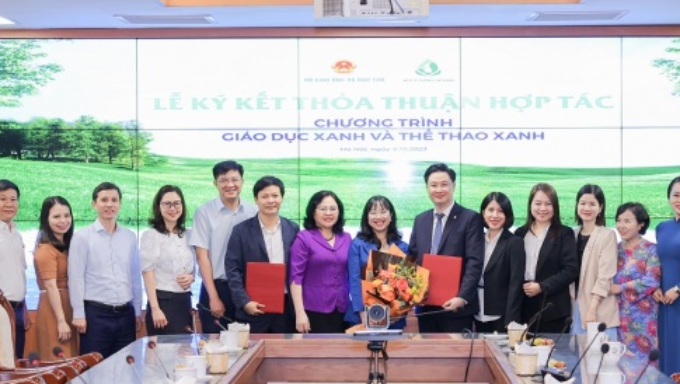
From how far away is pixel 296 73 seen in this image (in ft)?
30.9

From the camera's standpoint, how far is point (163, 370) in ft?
15.1

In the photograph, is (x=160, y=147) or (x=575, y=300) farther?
(x=160, y=147)

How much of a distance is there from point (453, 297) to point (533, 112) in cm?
352

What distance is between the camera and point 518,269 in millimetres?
6420

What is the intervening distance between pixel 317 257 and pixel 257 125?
10.6 ft

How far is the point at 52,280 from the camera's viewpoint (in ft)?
22.8

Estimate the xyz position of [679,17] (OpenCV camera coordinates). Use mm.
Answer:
(2666, -1373, 8751)

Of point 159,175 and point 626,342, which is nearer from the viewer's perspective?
point 626,342

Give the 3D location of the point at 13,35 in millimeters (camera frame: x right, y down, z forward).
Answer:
(-2693, -1289, 9393)

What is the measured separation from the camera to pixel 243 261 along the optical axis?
21.6ft

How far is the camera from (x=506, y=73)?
30.7ft

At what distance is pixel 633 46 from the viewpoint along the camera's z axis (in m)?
9.27

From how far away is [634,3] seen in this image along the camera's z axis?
8060 millimetres

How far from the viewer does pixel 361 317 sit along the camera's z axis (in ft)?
21.1

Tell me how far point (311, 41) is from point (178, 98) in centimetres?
121

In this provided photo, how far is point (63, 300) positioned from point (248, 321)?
131cm

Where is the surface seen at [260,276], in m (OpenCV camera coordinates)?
(-0.45, 0.48, 6.37)

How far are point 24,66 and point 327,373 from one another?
496 centimetres

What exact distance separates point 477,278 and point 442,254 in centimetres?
26
